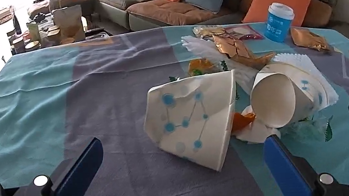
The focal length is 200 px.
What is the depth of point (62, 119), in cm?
20.3
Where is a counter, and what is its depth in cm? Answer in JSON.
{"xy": [29, 105], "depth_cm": 20.9}
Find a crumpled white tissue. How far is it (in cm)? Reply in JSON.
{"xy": [255, 133], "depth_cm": 18.0}
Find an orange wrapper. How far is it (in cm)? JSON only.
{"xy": [241, 121], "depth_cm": 18.9}
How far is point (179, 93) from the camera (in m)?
0.177
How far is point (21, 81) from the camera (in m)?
0.244
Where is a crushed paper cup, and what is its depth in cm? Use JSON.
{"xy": [190, 118], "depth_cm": 17.2}
